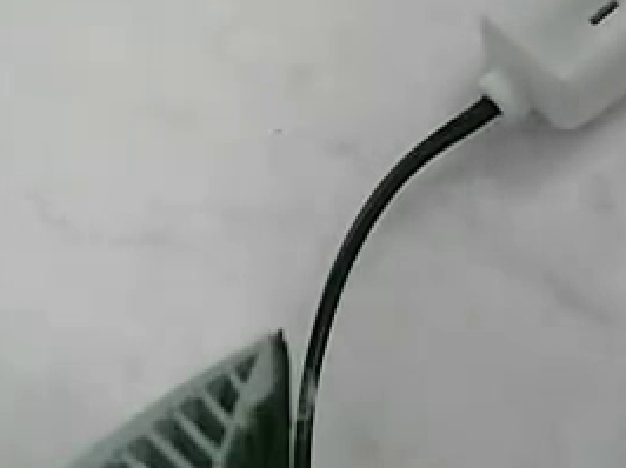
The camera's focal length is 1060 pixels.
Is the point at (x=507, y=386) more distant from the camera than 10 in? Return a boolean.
False
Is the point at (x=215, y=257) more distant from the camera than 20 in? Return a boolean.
False
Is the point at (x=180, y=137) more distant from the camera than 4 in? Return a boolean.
True
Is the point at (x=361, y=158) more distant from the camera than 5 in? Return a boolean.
True
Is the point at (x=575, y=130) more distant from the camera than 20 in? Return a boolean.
False
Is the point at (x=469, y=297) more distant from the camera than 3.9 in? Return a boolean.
True
